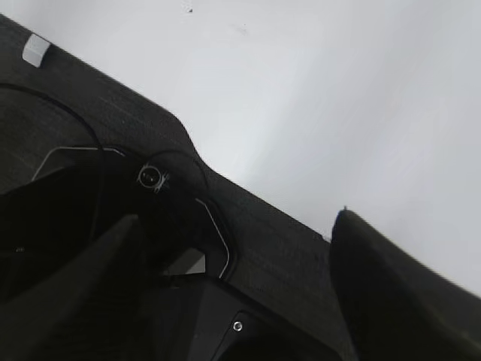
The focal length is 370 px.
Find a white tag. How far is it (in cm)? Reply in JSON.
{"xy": [34, 49], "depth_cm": 105.6}
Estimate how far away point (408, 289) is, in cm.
7.6
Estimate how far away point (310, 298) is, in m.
1.058
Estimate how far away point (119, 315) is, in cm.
9.8
